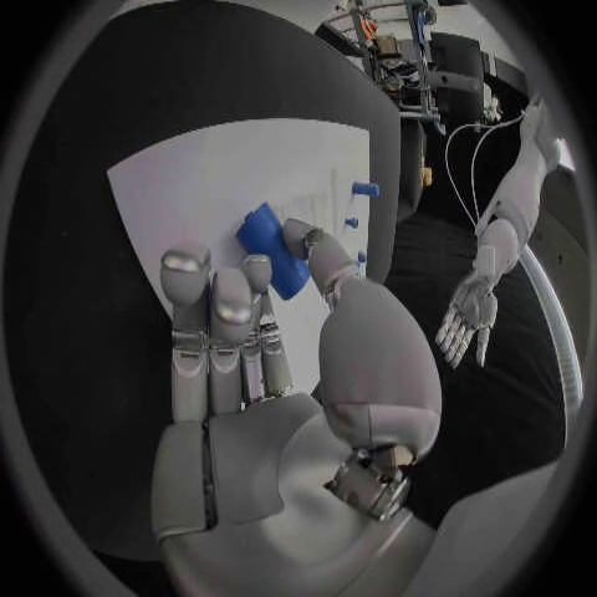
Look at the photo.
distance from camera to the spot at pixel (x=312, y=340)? 27.8 centimeters
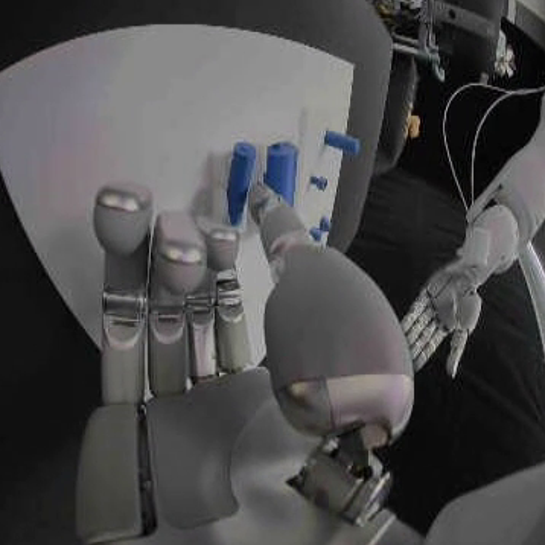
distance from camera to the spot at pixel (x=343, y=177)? 39.1 centimeters
